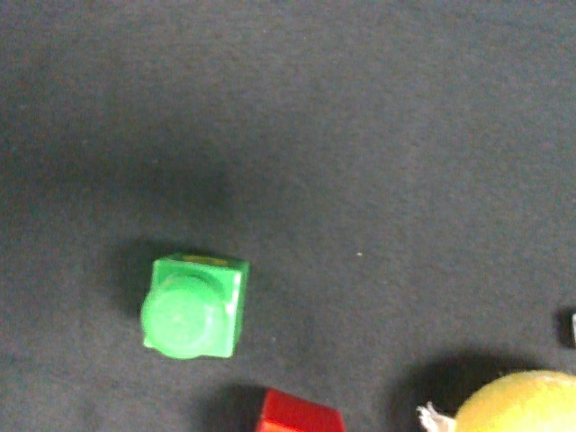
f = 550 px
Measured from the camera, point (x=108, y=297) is 0.231 m away.
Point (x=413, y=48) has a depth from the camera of 0.230 m.
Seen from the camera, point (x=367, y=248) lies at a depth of 0.230 m.
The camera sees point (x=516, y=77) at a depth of 0.229 m.
